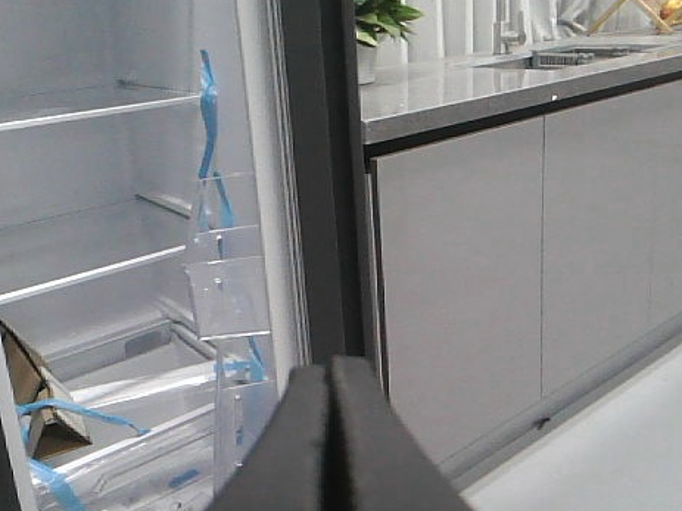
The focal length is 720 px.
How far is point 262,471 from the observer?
0.083 meters

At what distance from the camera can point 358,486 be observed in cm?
8.0

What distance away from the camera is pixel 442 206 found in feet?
4.361

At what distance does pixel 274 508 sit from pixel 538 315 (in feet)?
5.127

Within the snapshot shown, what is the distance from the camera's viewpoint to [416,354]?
1.335 m

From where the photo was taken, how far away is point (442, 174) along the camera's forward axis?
4.319 ft

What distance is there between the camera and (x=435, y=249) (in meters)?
1.330

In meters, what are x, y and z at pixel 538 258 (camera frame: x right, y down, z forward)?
(0.417, 0.005, 1.537)

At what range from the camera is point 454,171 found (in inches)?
52.59

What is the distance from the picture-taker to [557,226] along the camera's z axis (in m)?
1.570

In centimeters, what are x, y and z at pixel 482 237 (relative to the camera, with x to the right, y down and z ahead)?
(27.6, -3.5, 141.2)

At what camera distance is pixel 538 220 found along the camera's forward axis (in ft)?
4.974

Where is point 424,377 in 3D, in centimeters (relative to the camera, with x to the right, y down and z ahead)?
(15.6, 22.6, 135.8)

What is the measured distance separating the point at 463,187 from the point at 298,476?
51.43 inches
